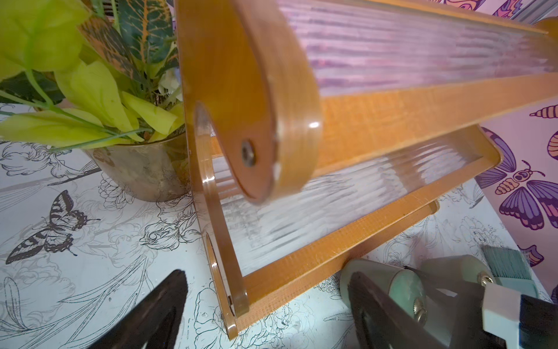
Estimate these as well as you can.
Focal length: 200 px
Weighing the surface at x=166, y=79 against the surface at x=133, y=112 for camera distance, the nearer is the surface at x=133, y=112.
Weighing the surface at x=84, y=103 against the surface at x=431, y=232 for camera distance, the nearer is the surface at x=84, y=103.
Weighing the surface at x=60, y=254 against the surface at x=398, y=137 for camera distance, the nearer is the surface at x=398, y=137.
Measured point to point, the surface at x=431, y=232 and the surface at x=84, y=103 are 609 mm apart.
The surface at x=398, y=137 lies at a distance from the surface at x=341, y=328 of about 347 mm.
From where the picture was taken, the surface at x=341, y=328 is about 304 mm away.
